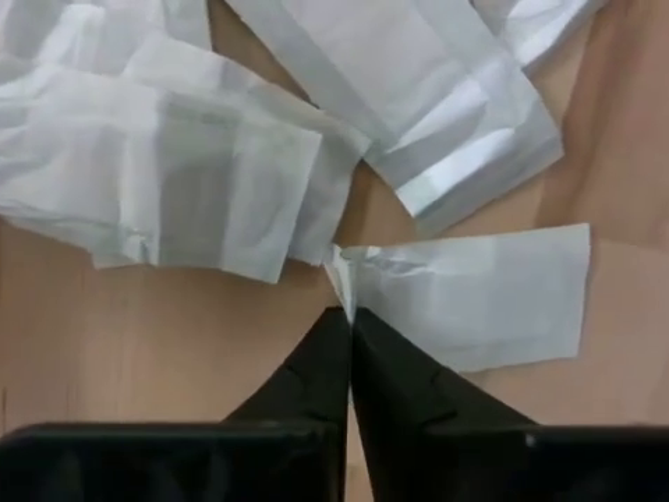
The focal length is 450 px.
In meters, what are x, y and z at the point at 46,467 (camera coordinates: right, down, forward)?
(-0.022, 0.017, 0.033)

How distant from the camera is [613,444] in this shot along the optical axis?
3.7cm

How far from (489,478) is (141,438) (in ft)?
0.101

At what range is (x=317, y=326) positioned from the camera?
9.2 centimetres

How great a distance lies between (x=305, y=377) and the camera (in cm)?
6.9

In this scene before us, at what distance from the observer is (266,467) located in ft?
0.113

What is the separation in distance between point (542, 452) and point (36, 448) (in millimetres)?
39

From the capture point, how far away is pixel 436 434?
0.177 feet

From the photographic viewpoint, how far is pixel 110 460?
33 mm

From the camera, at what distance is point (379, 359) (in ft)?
0.255

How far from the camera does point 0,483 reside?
0.033 m

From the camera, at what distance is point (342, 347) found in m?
0.083

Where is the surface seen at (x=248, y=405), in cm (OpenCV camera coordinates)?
(-1.2, 2.1, 6.1)

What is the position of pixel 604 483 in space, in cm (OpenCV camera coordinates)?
(2.2, 1.9, 3.8)
